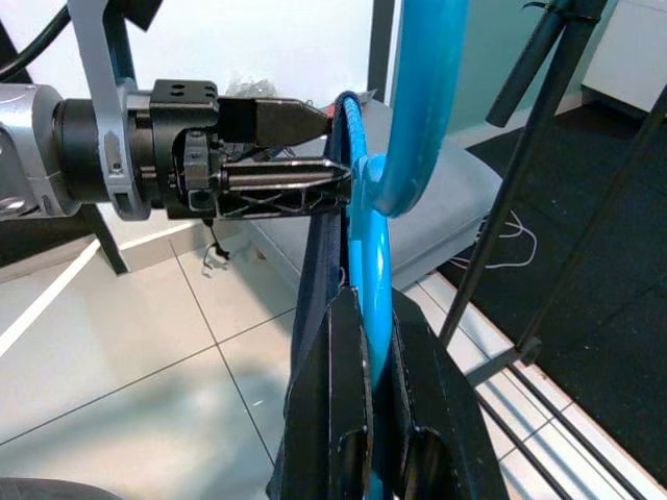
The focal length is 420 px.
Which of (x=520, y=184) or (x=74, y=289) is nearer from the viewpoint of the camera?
(x=520, y=184)

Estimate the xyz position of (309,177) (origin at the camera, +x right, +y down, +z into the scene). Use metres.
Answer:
(-0.009, -0.026, 0.168)

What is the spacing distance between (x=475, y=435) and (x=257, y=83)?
40.70 inches

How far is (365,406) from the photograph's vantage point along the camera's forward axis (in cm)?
6.5

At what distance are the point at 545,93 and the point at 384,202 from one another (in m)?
0.332

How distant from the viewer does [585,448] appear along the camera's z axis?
0.825 m

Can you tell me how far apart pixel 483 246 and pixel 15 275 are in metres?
1.226

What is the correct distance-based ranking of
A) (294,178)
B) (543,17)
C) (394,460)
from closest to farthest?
(394,460) → (294,178) → (543,17)

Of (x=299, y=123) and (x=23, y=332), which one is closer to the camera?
(x=299, y=123)

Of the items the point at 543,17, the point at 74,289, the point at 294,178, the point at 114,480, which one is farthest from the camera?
the point at 74,289

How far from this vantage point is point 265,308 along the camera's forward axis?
1.106 metres

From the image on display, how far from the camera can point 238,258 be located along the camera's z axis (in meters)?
1.227

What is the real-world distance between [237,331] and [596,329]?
0.896m

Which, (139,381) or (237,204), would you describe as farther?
(139,381)

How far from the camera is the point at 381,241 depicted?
0.286 feet

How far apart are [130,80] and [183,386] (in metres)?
0.913

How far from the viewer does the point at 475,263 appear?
1.577 ft

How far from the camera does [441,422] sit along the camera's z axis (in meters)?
0.065

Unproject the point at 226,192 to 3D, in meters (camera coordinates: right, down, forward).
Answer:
(-0.043, -0.021, 0.173)

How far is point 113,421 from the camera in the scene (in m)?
0.905

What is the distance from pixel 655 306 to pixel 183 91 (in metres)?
1.282

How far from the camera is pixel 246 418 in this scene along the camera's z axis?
3.001 ft

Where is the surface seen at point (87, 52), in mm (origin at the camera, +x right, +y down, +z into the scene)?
(-90, -70, 155)
